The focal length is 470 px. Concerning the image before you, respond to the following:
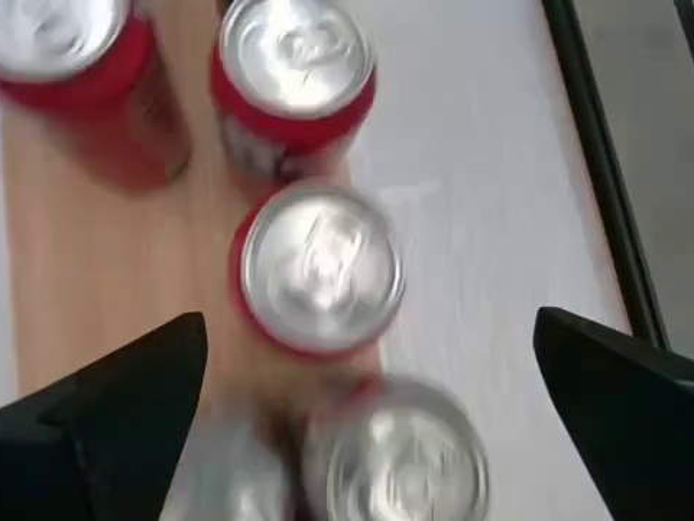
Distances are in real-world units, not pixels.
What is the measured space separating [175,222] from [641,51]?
72.07 inches

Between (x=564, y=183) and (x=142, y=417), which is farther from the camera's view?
(x=564, y=183)

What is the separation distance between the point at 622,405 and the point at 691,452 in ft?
0.043

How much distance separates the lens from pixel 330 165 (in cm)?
19.6

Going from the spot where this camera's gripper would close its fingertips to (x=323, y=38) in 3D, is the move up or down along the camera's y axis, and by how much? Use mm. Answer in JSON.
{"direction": "up", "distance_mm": 95}

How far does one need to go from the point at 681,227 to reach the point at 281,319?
171.7cm

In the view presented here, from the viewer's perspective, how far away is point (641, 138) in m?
1.526

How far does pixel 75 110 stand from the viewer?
16.1cm

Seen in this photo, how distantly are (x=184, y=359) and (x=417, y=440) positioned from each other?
0.084m

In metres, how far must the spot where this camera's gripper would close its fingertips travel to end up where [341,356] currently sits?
0.044

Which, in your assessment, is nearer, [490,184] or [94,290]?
[94,290]

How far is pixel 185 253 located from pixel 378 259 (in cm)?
14.9

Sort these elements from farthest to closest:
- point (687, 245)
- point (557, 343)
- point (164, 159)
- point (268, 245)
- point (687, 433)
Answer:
point (687, 245) > point (164, 159) > point (268, 245) > point (557, 343) > point (687, 433)

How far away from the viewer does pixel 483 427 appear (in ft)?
1.394

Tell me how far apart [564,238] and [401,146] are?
186 millimetres

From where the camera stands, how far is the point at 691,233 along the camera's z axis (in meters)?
1.495

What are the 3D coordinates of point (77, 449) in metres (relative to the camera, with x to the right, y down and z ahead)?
(-0.036, 0.025, 0.061)

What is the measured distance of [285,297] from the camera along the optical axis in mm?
148

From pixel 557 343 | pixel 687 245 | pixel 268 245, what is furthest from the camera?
pixel 687 245

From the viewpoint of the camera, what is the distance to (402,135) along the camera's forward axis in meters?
0.459

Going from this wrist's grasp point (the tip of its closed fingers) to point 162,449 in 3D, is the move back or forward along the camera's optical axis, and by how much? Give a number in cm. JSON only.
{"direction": "back", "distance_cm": 2.4}

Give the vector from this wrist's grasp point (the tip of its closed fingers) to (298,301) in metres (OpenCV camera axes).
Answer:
(-0.021, -0.006, 0.039)

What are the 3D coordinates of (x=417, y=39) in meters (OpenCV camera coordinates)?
(0.071, -0.225, 0.480)

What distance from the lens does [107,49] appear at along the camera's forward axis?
152 millimetres

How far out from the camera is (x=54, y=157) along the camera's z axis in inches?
10.13

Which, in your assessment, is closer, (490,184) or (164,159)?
(164,159)

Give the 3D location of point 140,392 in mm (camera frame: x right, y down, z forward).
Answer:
(-35, 22, 77)
